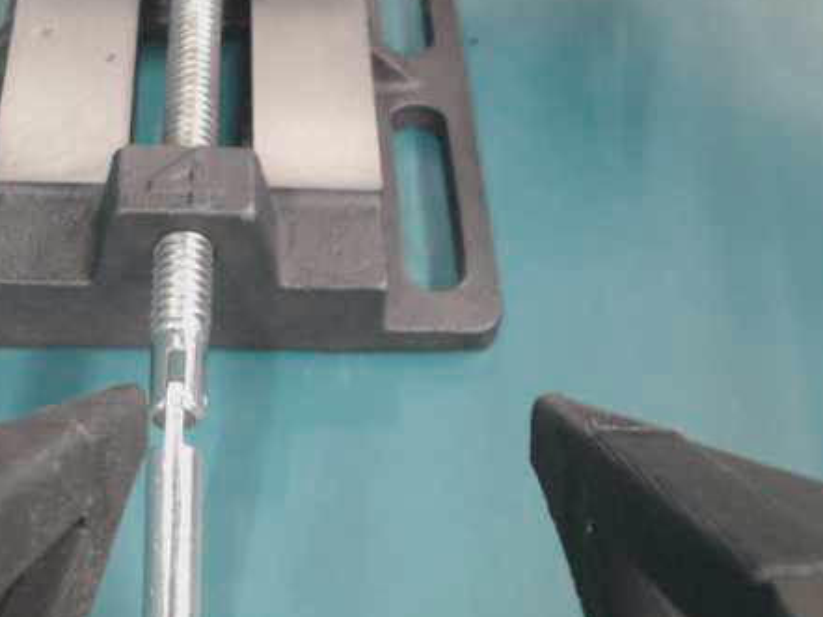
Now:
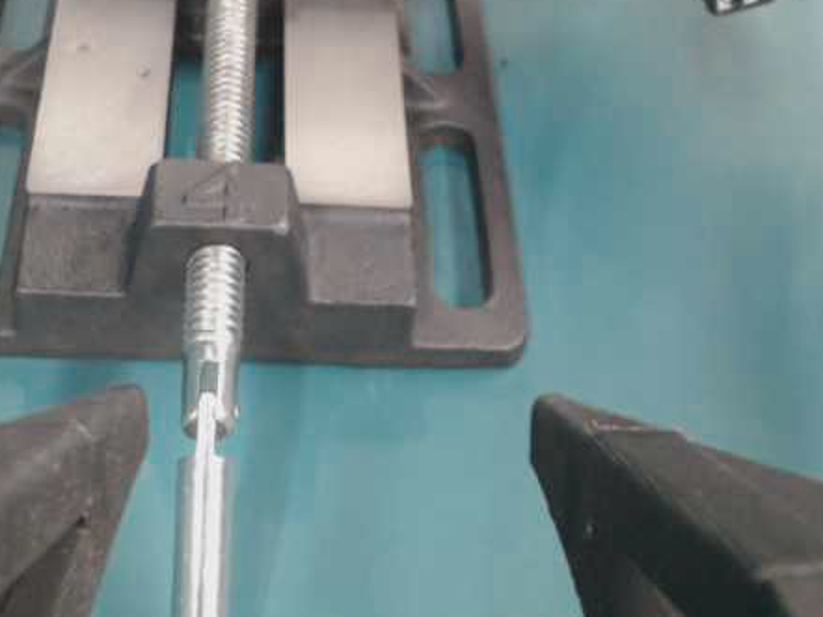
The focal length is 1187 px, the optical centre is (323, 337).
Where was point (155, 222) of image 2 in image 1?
[121, 209]
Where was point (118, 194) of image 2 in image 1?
[83, 181]
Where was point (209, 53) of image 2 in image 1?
[174, 35]
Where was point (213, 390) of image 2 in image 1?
[180, 378]
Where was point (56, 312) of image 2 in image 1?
[23, 302]
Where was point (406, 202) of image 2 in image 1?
[377, 184]
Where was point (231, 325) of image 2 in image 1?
[199, 312]
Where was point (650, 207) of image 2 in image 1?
[623, 185]
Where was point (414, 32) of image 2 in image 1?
[383, 11]
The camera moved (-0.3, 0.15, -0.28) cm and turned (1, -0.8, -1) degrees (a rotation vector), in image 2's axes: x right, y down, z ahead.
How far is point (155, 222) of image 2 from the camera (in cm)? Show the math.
Match in image 1: (121, 209)
Lens distortion: small
Without the rotation = (121, 209) rotated by (-1, 0.8, 1) degrees = (140, 227)
Parallax in x = 140 - 155 = -15 px
Pixels from centre = 140 - 323 = -183 px
Depth = (focal length * move right - pixels from centre * move ahead) / parallax = (1187 * (-0.3) - (-183) * (-0.28)) / (-15) = (-356.1 - 51.24) / (-15) = -407.34 / (-15) = 27.2 cm
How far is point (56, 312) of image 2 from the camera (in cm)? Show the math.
Match in image 1: (23, 302)
Lens distortion: small
Without the rotation = (23, 302) rotated by (-1, 0.8, 1) degrees = (41, 318)
Parallax in x = 41 - 56 = -15 px
Pixels from centre = 41 - 323 = -282 px
Depth = (focal length * move right - pixels from centre * move ahead) / parallax = (1187 * (-0.3) - (-282) * (-0.28)) / (-15) = (-356.1 - 78.96) / (-15) = -435.06 / (-15) = 29.0 cm
